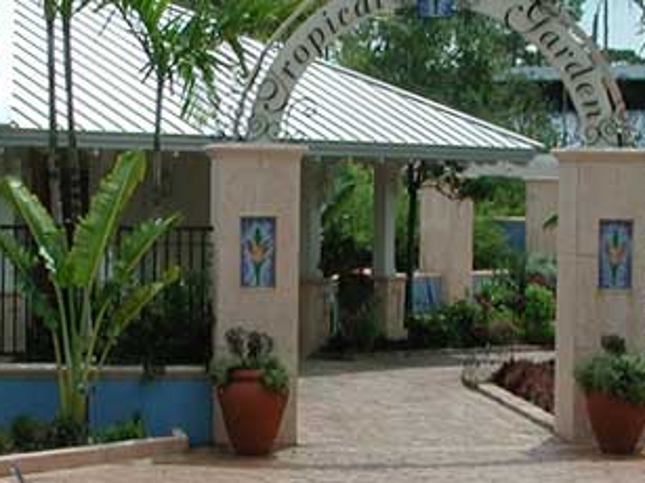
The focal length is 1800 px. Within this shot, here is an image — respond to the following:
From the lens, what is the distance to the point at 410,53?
3632cm

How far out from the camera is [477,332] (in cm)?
2815

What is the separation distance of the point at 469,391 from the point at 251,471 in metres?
6.56

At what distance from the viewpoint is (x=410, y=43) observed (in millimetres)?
36465

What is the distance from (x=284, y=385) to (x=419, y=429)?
2495mm

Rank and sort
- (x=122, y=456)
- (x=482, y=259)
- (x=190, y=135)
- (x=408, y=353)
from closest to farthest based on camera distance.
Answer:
(x=122, y=456)
(x=190, y=135)
(x=408, y=353)
(x=482, y=259)

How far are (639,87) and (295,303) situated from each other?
1729 inches

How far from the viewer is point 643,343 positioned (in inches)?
699

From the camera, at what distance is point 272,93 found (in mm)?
17629

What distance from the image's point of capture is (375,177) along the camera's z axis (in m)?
26.7

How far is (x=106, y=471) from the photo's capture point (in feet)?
51.8

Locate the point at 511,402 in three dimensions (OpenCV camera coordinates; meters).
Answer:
(2.16, 1.84, 20.77)

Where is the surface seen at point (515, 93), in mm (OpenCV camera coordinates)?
(4077, -3128, 38091)

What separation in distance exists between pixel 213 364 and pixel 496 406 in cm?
492

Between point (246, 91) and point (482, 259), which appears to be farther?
point (482, 259)

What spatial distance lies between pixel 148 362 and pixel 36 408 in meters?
1.16

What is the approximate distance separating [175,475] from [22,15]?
10.4m

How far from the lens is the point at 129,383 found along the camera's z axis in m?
17.4

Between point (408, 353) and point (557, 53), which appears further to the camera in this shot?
point (408, 353)

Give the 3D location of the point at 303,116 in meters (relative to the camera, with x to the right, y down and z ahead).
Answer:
(-0.25, -1.68, 24.17)

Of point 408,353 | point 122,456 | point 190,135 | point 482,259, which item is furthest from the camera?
point 482,259

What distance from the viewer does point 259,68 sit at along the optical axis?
58.8 ft

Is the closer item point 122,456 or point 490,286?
point 122,456
